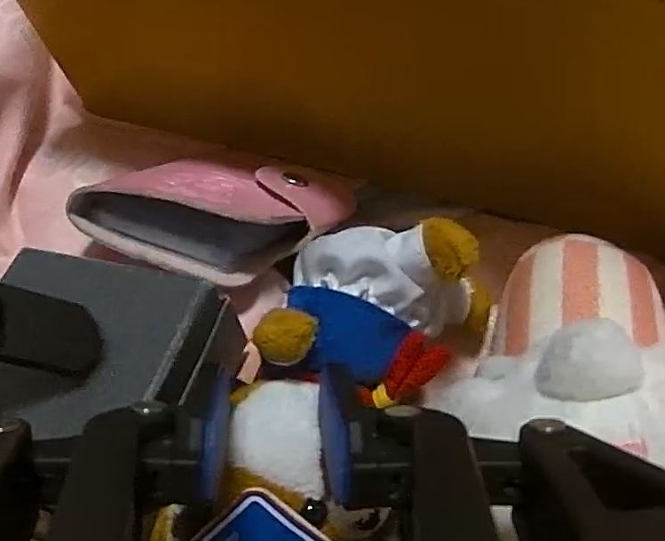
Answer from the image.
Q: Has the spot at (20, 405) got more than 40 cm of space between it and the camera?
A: No
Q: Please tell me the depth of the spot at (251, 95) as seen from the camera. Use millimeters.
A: 237 mm
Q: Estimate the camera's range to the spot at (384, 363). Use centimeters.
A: 17.6 cm
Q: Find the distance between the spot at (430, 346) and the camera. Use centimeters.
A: 18.5 cm
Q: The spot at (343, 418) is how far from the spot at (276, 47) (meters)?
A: 0.142 m
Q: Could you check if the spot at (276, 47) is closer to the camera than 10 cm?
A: No
